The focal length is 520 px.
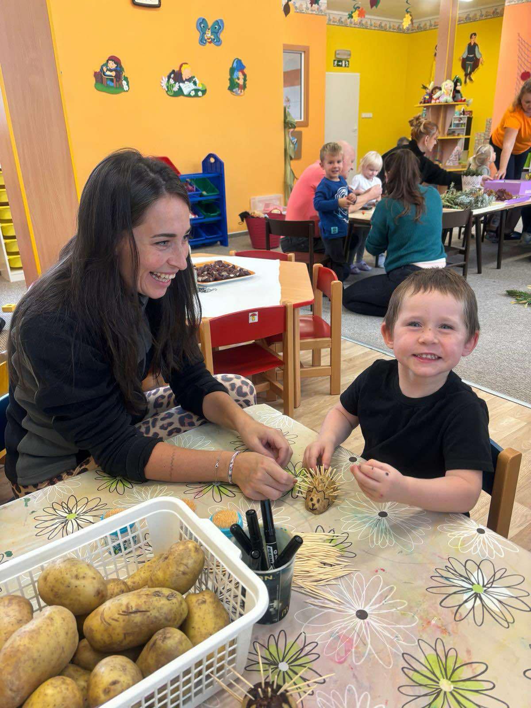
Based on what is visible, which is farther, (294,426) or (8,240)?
(8,240)

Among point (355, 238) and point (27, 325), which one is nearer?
point (27, 325)

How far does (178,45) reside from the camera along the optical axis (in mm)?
5605

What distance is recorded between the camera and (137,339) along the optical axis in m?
1.20

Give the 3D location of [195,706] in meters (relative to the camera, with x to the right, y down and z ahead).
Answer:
(-0.08, 0.41, 0.60)

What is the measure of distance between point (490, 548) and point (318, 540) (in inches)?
10.9

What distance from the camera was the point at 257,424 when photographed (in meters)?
1.14

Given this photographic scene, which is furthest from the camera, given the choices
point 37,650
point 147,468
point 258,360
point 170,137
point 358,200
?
point 170,137

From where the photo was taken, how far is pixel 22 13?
2797 millimetres

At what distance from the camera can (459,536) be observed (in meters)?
0.86

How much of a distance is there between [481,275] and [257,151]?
11.0ft

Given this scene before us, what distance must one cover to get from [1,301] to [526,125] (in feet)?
18.6

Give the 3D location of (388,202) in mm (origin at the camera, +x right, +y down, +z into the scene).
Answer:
(874, -1072, 3658)

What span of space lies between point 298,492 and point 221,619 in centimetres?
41

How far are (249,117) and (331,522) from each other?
6.45 meters

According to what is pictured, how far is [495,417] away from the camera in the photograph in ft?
8.54

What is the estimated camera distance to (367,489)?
91 centimetres

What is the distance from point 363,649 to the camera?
0.67 metres

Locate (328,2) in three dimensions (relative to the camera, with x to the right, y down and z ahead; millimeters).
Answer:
(1042, -5808, 8523)

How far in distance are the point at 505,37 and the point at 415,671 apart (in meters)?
8.77

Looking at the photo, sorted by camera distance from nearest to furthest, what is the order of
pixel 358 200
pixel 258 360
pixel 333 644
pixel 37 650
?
1. pixel 37 650
2. pixel 333 644
3. pixel 258 360
4. pixel 358 200

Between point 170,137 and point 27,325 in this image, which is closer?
point 27,325

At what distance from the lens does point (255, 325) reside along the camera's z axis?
2.31 m
